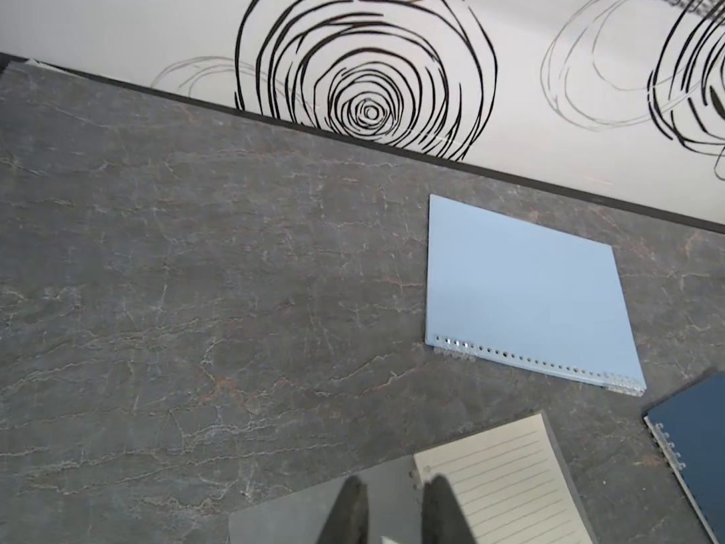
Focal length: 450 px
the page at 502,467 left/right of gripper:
right
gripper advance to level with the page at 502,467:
213 millimeters
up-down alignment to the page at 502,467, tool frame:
down: 272 millimeters
